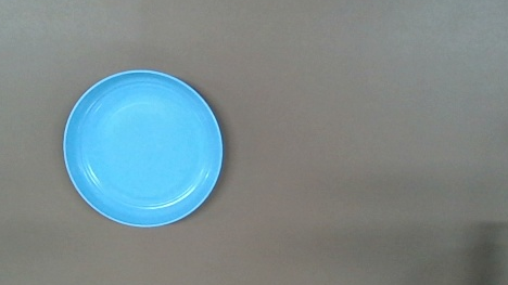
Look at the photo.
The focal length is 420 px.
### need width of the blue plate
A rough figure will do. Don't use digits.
Twenty centimetres.

